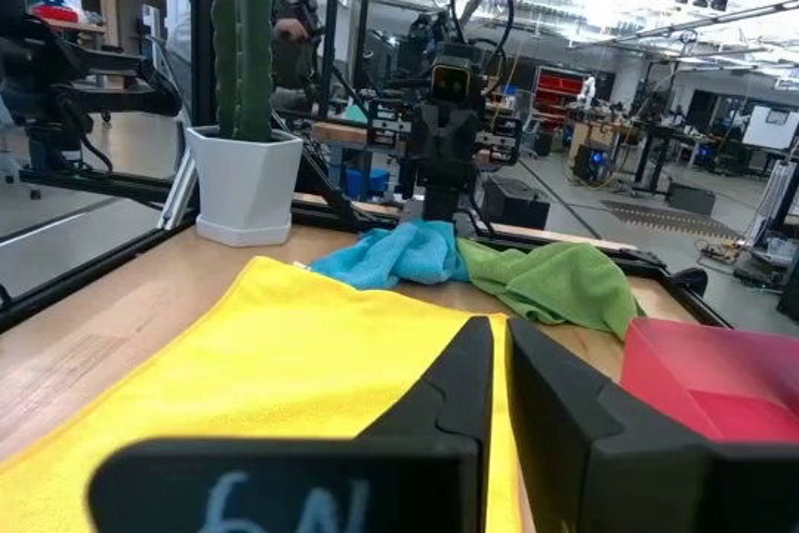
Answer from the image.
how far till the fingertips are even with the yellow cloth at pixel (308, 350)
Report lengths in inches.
11.1 in from the fingertips.
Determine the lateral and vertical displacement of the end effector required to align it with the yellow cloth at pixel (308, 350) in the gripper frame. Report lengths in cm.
Shift 13.4 cm left and 16.6 cm down.
